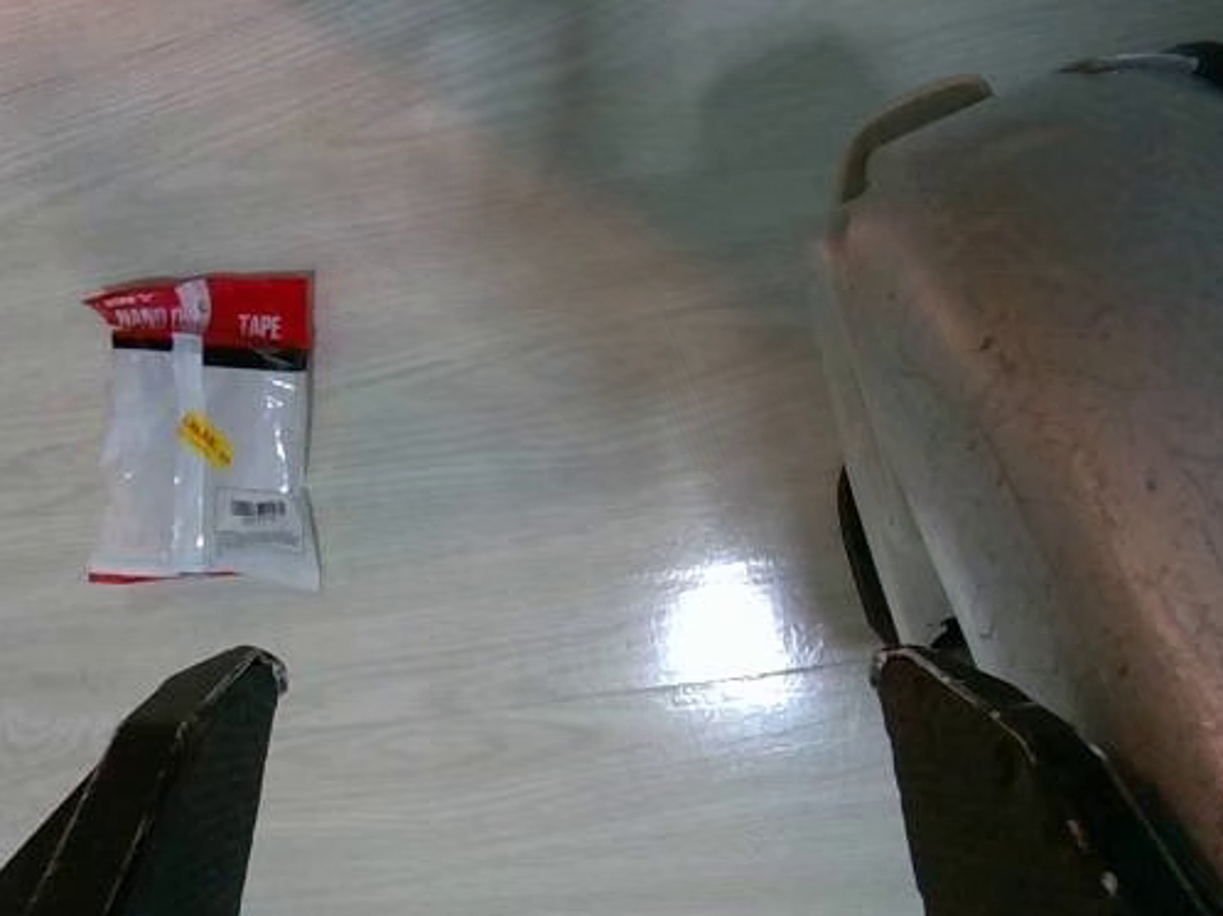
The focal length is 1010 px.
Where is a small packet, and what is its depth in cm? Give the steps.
Position in the image: (209, 352)
Opposite edges: (201, 278), (203, 573)
Apparent span = sqrt((203 - 201)**2 + (573 - 278)**2) = 295 px
Physical span ~ 15.4 cm
Depth = focal length * physical span / apparent span = 1010 * 15.4 / 295 = 52.7 cm
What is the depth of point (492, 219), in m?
0.486
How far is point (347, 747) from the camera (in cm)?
56.2
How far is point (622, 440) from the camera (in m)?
0.502
